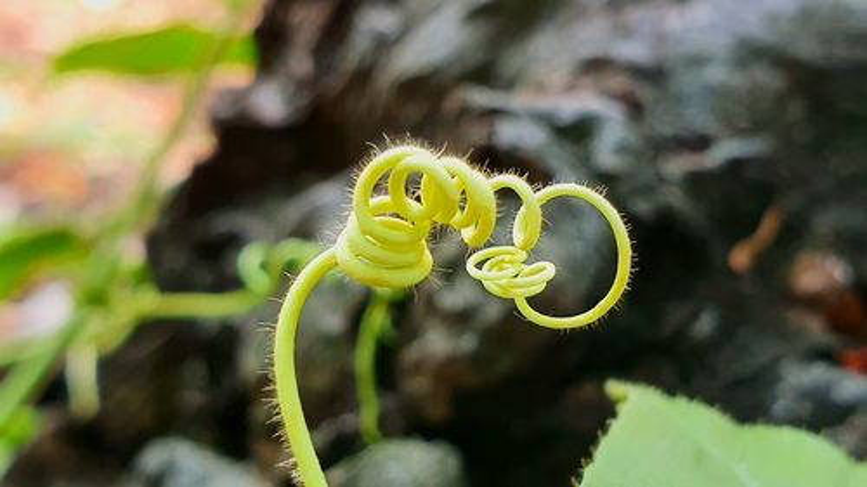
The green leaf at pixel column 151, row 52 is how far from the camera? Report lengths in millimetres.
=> 327
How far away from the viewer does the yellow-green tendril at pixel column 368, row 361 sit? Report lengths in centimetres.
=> 23.7
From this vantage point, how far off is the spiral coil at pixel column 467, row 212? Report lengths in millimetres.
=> 168
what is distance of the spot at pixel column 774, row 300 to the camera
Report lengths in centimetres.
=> 24.4
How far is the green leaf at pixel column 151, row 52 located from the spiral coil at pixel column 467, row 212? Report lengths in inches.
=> 6.7
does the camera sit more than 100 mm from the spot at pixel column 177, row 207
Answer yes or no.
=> yes
